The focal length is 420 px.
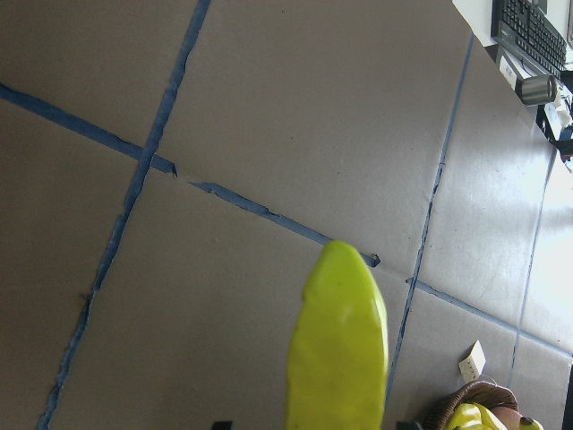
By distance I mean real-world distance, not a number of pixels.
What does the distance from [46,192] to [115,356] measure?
0.420 feet

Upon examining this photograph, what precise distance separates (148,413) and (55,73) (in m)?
0.258

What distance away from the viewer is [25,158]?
0.871 feet

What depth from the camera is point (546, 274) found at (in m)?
0.898

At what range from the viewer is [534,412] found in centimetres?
88.7

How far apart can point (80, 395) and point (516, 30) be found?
1.066 meters

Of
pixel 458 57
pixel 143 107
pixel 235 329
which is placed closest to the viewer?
pixel 143 107

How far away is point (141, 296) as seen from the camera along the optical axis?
31.9 cm

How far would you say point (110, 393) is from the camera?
30.7cm

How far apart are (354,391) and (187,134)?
26.3 cm

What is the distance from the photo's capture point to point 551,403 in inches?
37.51

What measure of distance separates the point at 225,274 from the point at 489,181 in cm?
52.6

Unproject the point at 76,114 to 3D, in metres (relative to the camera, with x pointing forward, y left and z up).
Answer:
(0.284, 0.143, 0.070)

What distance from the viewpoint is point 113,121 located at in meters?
0.300

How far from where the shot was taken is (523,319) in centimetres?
82.1

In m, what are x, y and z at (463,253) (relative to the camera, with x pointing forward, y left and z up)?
(0.648, -0.275, -0.057)

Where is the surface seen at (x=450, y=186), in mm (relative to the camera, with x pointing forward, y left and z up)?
(615, -242, 45)

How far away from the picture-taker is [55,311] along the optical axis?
281 millimetres

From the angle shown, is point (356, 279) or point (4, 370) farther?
point (4, 370)

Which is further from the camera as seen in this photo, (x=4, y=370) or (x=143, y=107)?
(x=143, y=107)

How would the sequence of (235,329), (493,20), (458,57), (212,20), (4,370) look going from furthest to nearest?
(493,20)
(458,57)
(235,329)
(212,20)
(4,370)
